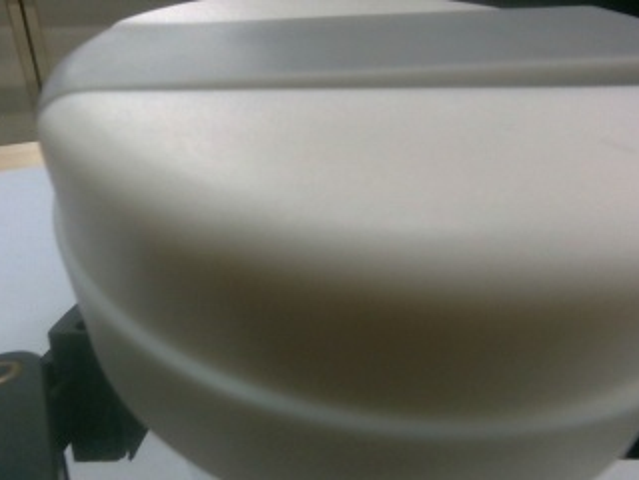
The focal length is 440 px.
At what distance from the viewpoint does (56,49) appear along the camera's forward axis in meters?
1.176

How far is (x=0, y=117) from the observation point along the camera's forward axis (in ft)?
3.805

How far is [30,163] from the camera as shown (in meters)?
0.341

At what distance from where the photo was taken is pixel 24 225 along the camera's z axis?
0.235m

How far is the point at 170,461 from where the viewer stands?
0.139 metres

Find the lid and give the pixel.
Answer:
[378, 249]
